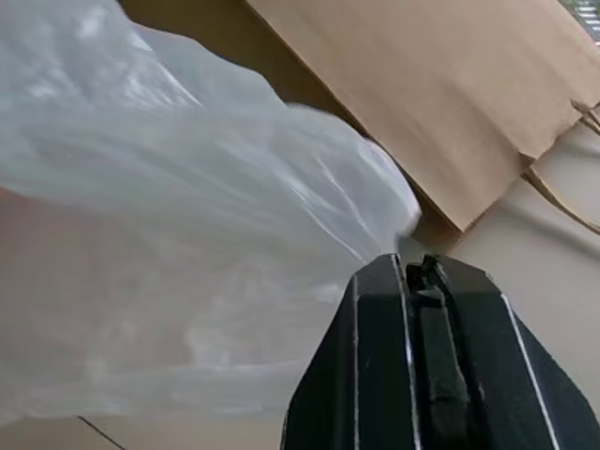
camera range to the spot at pixel x=453, y=417 ... 0.06 meters
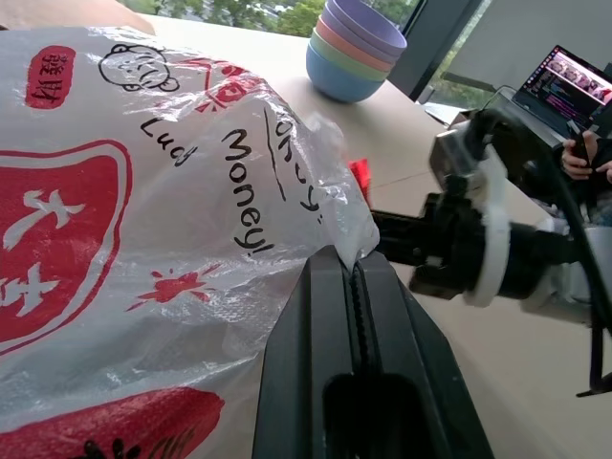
camera range to the spot at pixel x=188, y=216 ... 0.13 meters
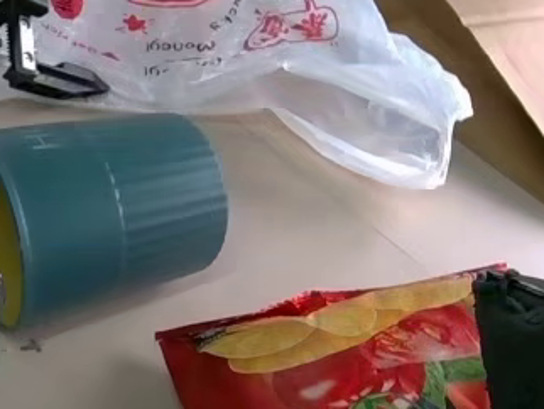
camera range to the spot at pixel x=34, y=164 ... 0.23 meters
